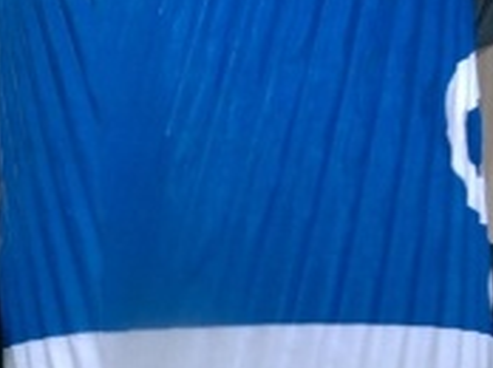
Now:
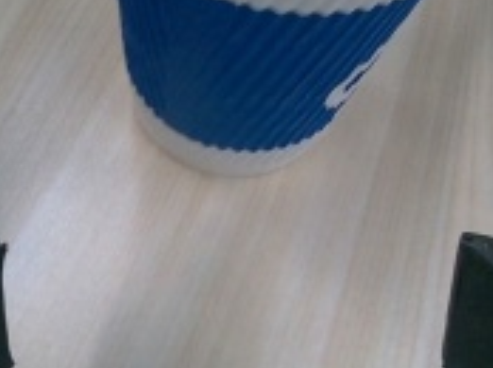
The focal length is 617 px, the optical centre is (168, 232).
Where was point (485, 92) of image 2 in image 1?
hidden
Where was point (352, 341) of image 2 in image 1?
out of view
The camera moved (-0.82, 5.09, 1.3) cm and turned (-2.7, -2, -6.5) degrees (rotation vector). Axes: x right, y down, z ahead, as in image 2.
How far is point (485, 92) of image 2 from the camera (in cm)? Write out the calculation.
Match in image 1: hidden, so can't triangulate
Estimated depth ≈ 19.0 cm
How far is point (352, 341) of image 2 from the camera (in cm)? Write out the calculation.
Match in image 1: out of view, so can't triangulate
Estimated depth ≈ 15.3 cm
